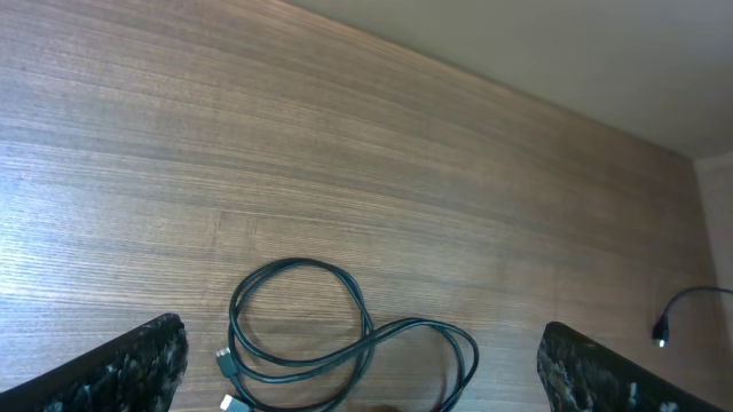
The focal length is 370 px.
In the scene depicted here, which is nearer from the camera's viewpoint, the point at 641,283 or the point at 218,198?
the point at 218,198

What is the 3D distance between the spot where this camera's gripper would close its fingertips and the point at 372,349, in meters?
0.338

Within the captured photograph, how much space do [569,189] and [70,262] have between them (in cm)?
67.3

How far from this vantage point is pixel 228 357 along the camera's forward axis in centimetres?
34.5

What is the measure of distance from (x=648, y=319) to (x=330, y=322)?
1.885ft

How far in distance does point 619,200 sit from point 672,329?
244 millimetres

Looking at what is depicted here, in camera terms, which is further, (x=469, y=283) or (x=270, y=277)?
(x=469, y=283)

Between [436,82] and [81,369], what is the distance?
1.801ft

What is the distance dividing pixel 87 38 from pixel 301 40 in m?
0.224

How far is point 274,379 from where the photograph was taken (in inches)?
11.89

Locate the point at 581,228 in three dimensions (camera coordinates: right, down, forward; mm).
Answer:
(353, 35, 609)

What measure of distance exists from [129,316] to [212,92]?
23.9 cm

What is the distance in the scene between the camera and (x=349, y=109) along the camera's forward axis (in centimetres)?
47.2

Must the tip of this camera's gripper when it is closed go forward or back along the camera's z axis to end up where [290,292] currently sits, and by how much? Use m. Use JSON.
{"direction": "forward", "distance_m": 0.293}

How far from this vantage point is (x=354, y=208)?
17.44 inches

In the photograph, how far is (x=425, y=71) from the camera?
54.2 cm

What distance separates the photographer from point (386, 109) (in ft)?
1.630

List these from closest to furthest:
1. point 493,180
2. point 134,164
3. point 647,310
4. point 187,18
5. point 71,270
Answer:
point 71,270 < point 134,164 < point 187,18 < point 493,180 < point 647,310

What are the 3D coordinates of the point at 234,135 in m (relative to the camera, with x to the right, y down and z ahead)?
(-0.145, -0.077, 0.402)

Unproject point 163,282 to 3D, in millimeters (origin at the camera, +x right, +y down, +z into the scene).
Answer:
(-189, 70, 342)

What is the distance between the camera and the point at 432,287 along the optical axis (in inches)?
18.20

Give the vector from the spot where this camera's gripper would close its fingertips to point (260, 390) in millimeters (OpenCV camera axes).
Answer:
(-102, 143, 260)

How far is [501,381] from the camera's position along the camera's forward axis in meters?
0.474

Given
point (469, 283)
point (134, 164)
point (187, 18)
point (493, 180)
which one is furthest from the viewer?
point (493, 180)

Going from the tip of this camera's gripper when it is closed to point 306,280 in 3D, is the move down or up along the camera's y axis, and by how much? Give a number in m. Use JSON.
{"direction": "down", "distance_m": 0.046}

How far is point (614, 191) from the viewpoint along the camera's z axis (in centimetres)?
67.1
